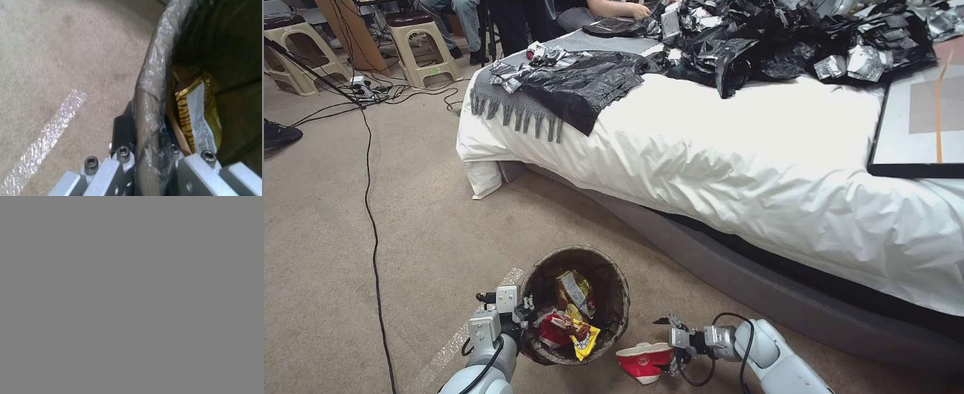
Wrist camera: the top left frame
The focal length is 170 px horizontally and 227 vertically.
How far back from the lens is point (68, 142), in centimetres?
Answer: approx. 39.3 cm
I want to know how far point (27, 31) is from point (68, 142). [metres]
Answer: approx. 0.330 m
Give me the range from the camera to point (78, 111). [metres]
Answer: approx. 0.429 m
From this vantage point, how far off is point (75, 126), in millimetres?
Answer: approx. 411 mm
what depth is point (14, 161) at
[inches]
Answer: approx. 14.2 in
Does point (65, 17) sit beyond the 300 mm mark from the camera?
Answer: yes
